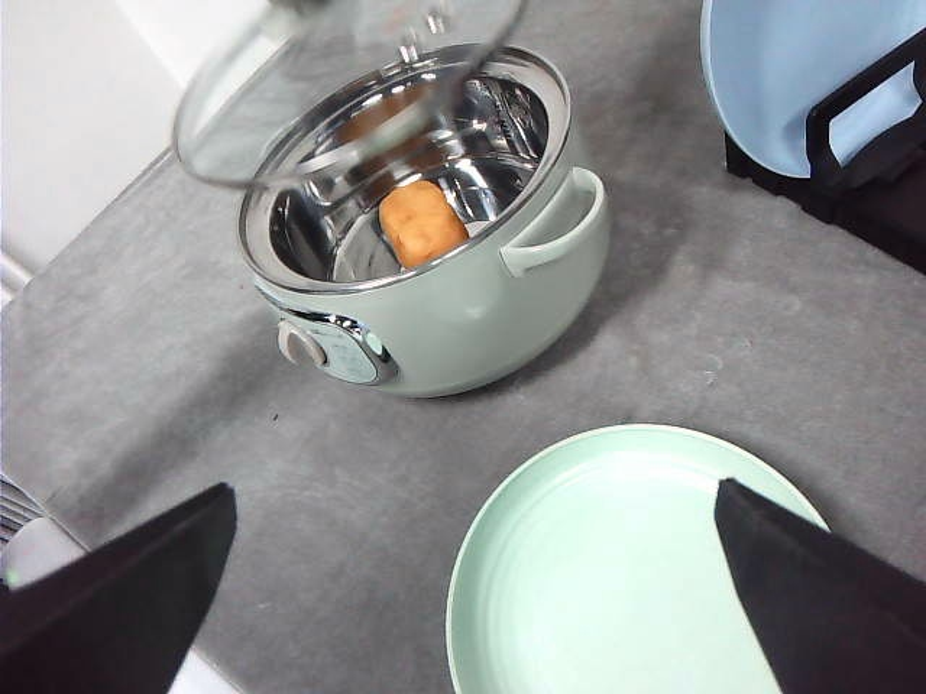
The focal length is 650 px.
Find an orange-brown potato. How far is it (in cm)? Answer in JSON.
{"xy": [423, 227], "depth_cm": 44.2}
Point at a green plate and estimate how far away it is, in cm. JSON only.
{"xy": [593, 586], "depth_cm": 35.7}
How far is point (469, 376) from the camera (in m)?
0.424
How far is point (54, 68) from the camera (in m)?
1.293
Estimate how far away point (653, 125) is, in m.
0.569
